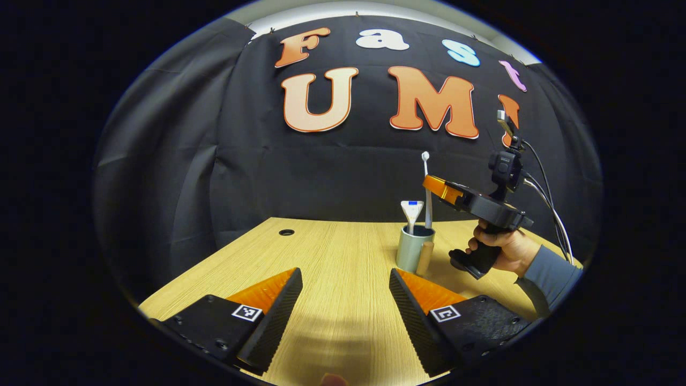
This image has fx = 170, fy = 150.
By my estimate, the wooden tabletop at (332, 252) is 465 mm from the camera.
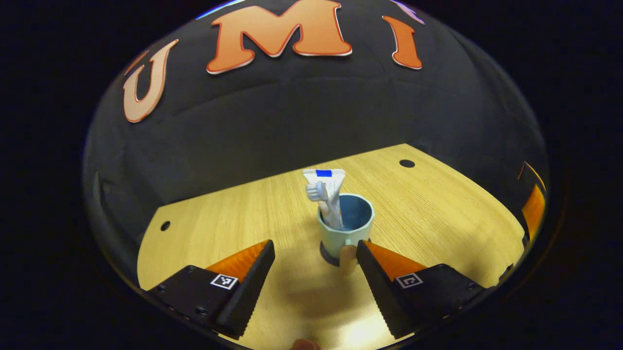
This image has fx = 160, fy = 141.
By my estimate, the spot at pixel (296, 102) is 297 mm from the camera.
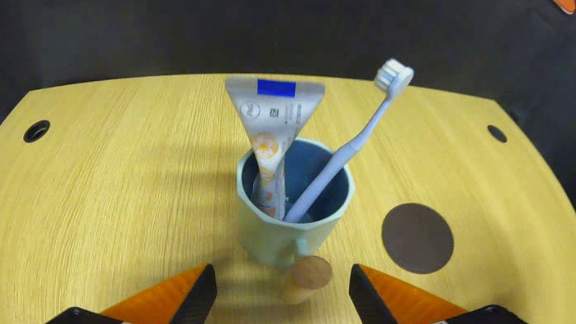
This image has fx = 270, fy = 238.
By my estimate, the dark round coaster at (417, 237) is 275 mm from the camera.
